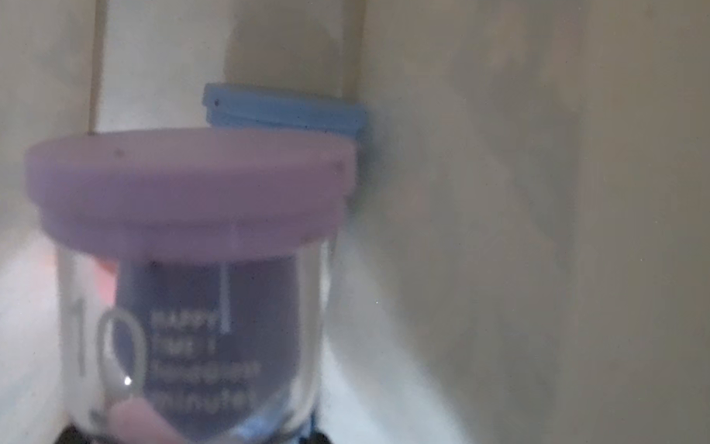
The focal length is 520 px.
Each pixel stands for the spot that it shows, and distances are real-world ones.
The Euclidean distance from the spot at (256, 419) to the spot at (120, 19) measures 0.124 m.
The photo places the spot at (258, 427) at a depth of 0.067 m.
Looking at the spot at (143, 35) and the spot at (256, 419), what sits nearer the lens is the spot at (256, 419).
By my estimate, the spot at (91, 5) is 0.131 m from the camera.
